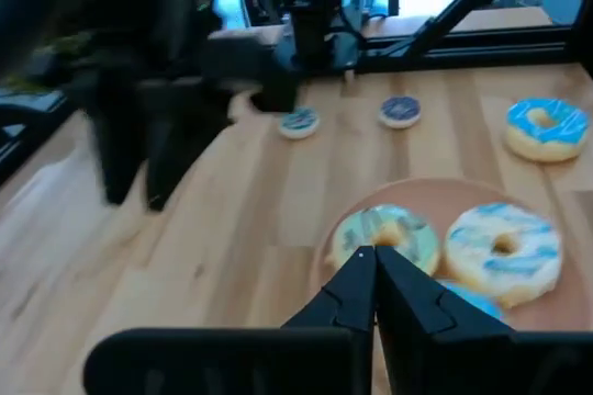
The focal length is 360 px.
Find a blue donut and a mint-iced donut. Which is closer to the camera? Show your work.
Blue donut: pixel (567, 132), depth ~ 32.6 cm
Mint-iced donut: pixel (383, 225), depth ~ 27.5 cm
Comparison: 27.5 < 32.6
Closer: mint-iced donut
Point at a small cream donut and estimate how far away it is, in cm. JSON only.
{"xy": [503, 241], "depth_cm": 25.6}
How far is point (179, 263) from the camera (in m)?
0.322
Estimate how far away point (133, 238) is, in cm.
34.7
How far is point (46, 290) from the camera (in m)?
0.319
